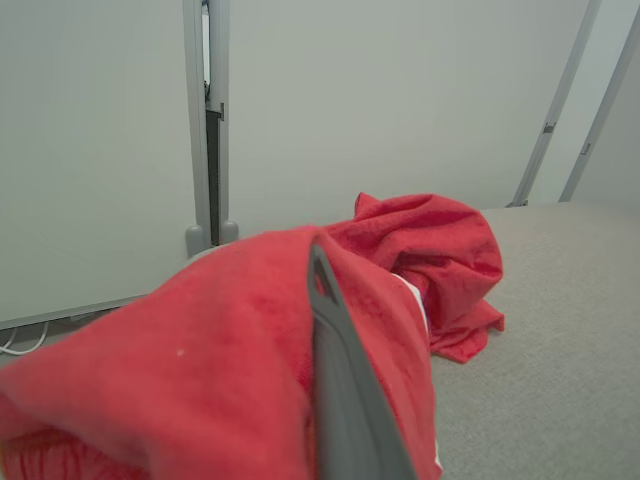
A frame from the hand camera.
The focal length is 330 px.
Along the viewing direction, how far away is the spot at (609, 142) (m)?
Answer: 0.998 m.
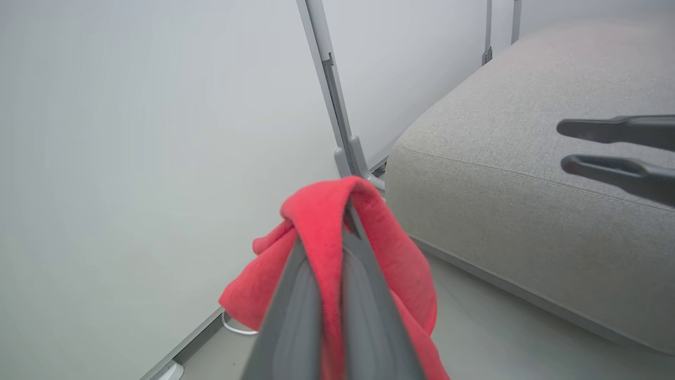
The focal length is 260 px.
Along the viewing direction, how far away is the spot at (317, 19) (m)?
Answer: 0.642 m.
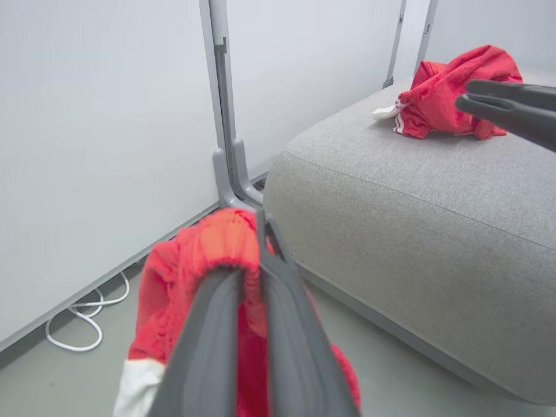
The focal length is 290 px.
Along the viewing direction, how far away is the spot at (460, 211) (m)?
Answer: 0.375 m.
